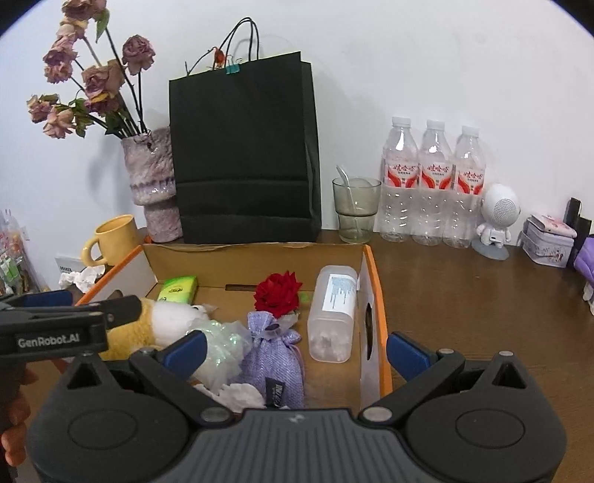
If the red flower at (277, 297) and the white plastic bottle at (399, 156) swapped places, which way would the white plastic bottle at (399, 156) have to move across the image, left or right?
left
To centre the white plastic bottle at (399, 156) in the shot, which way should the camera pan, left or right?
right
